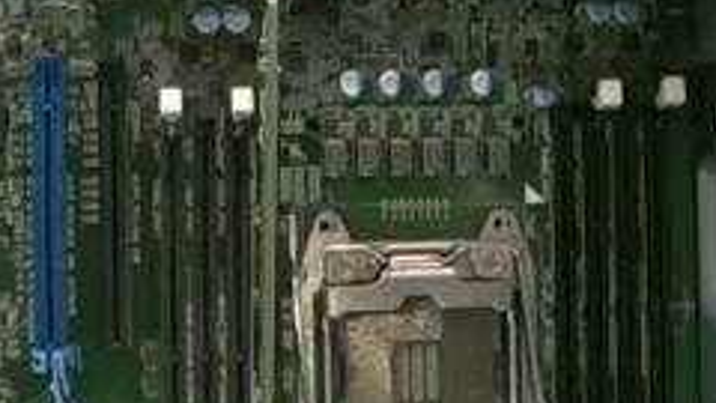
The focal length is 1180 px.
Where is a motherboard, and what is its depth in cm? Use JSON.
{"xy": [141, 261], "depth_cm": 37.4}
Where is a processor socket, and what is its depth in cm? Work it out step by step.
Pixel: (422, 395)
Opposite edges: (304, 375), (536, 367)
Apparent size = sqrt((536 - 304)^2 + (375 - 367)^2) = 232 px
Physical size ≈ 7.4 cm
Depth = focal length * physical size / apparent size = 1180 * 7.4 / 232 = 37.6 cm
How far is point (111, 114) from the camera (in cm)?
36.7
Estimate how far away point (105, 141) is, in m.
0.37
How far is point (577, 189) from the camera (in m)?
0.38
